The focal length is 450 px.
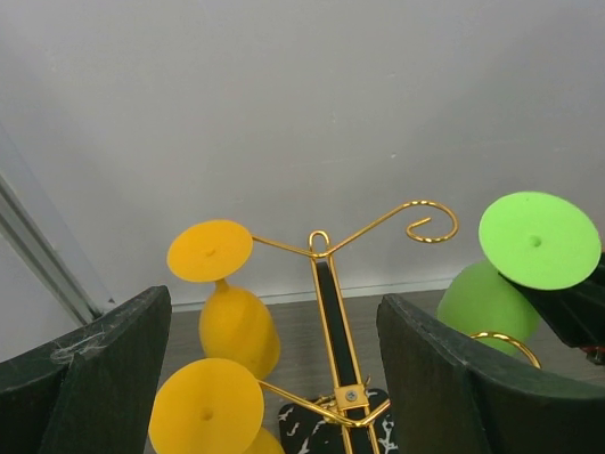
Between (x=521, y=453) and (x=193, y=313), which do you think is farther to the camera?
(x=193, y=313)

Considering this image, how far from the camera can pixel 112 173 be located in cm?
53.5

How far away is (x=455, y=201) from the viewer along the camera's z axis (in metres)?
0.597

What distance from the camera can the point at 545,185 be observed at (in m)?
0.584

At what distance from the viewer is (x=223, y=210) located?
1.924ft

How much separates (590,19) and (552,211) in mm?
248

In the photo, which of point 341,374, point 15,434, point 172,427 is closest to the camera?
point 15,434

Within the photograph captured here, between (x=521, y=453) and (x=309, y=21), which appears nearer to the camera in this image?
(x=521, y=453)

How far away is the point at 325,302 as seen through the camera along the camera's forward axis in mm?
351

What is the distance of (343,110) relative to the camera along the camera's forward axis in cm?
49.6

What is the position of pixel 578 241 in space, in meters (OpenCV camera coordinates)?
(0.183, 0.010, 0.303)

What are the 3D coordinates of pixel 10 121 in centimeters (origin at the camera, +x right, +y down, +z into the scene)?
(-32.2, -11.7, 47.8)

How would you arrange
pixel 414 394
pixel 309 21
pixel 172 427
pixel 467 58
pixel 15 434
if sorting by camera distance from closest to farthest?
pixel 15 434, pixel 414 394, pixel 172 427, pixel 309 21, pixel 467 58

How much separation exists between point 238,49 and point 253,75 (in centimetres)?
3.0

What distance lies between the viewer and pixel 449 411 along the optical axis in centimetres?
8.8

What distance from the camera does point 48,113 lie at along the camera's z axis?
0.474m

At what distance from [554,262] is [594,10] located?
0.945 ft

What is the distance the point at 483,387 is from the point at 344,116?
0.453 meters

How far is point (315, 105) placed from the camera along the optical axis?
0.490 m

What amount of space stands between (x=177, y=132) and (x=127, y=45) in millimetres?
104

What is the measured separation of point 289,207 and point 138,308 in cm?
47.3

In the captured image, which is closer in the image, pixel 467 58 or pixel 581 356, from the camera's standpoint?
pixel 467 58

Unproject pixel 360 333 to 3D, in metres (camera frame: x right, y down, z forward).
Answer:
(0.082, 0.153, 0.637)
